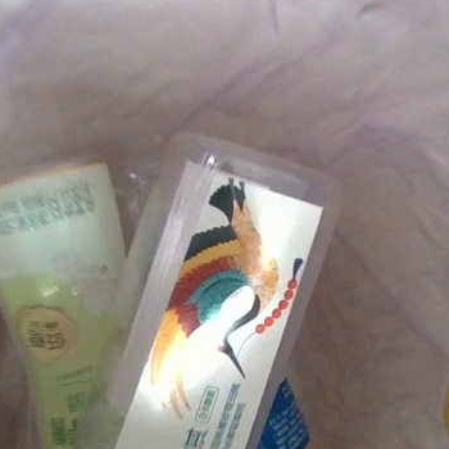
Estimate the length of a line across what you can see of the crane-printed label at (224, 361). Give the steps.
Actual size ~ 3.9 cm
Edges: (154, 337), (268, 376)
Apparent size = sqrt((268 - 154)**2 + (376 - 337)**2) = 120 px
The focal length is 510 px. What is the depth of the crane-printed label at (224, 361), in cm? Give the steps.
Distance = focal length * actual size / apparent size = 510 * 3.9 / 120 = 16.6 cm
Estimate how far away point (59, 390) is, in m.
0.217
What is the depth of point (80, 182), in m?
0.212
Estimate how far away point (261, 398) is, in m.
0.164
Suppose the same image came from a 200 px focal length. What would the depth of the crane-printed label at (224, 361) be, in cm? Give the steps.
Distance = focal length * actual size / apparent size = 200 * 3.9 / 120 = 6.5 cm
